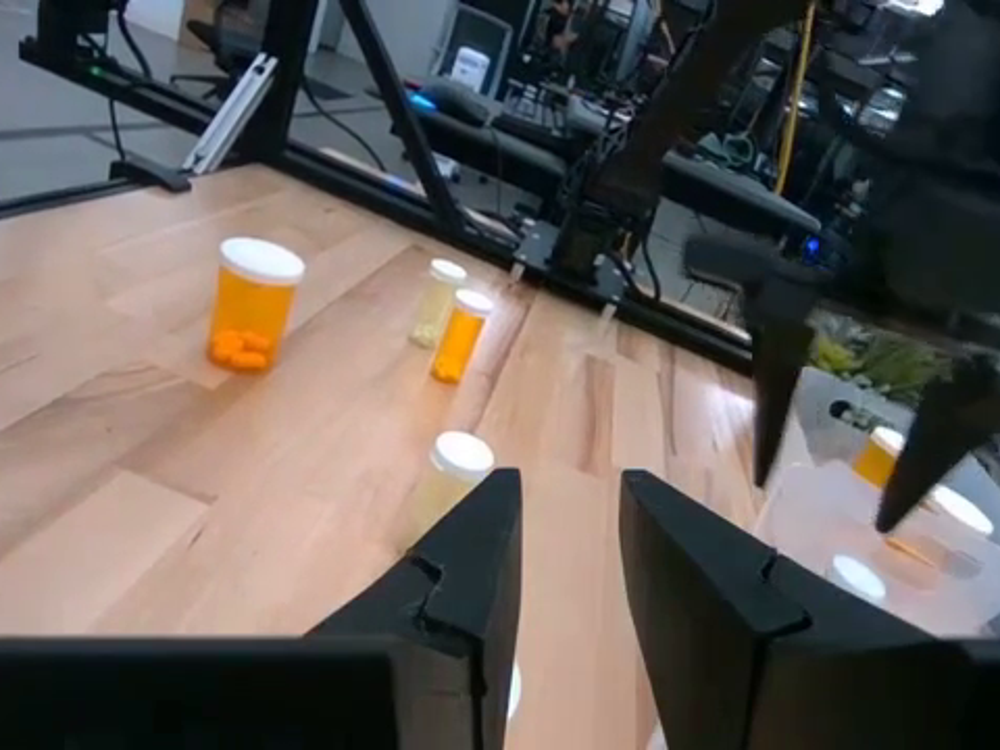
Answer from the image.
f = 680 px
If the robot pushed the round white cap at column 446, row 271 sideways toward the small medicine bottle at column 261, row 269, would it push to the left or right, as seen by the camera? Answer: Left.
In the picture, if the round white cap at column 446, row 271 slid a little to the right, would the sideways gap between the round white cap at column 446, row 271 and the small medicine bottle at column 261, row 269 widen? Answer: Yes.
